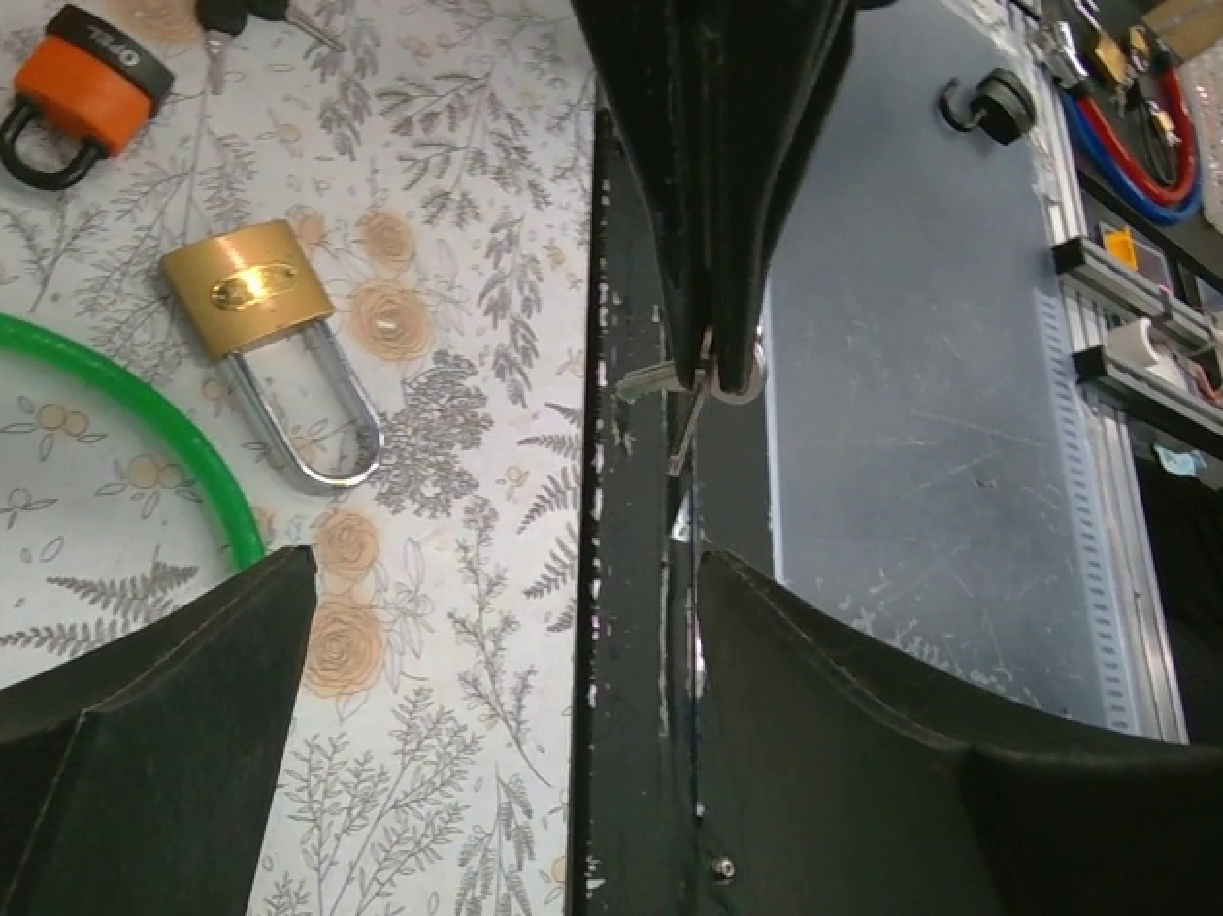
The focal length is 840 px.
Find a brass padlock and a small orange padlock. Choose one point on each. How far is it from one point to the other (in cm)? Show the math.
Brass padlock: pixel (243, 276), depth ≈ 33.4 cm
Small orange padlock: pixel (94, 86), depth ≈ 31.8 cm
Difference across the image ≈ 8.8 cm
Depth difference = 33.4 - 31.8 = 1.6 cm
Straight-line distance = √(difference across the image² + depth difference²) = √(8.8² + 1.6²) = 8.9 cm
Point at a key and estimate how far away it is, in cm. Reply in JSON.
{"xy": [311, 28], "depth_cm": 40.4}
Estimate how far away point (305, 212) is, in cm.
37.5
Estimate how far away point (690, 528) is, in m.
0.443
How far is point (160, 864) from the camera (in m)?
0.085
